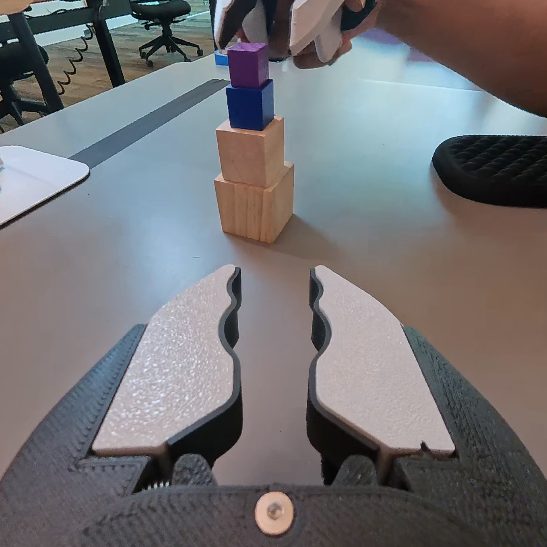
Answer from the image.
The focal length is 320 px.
Would you say the spot at pixel column 145, row 255 sits under 20 cm away from the camera? No
Determine whether the spot at pixel column 104, row 358 or the spot at pixel column 170, row 48 is closer to the camera. The spot at pixel column 104, row 358
Range to the spot at pixel column 193, row 228? 30.4 cm
